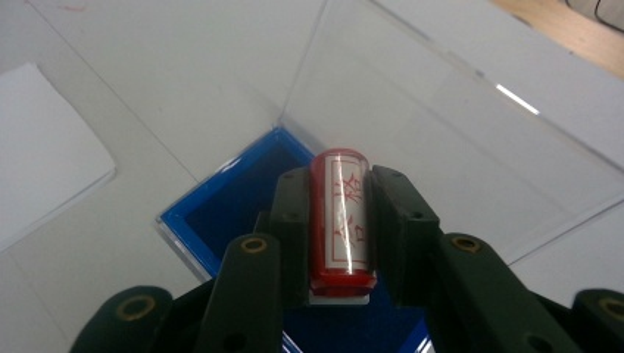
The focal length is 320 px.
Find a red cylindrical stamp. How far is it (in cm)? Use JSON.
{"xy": [340, 268], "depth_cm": 8.3}
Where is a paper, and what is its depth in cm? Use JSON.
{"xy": [58, 165], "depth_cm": 18.1}
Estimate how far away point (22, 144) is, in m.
0.184
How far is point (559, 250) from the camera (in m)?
0.189
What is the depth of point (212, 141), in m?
0.198
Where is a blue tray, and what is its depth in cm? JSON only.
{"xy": [211, 216], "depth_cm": 16.1}
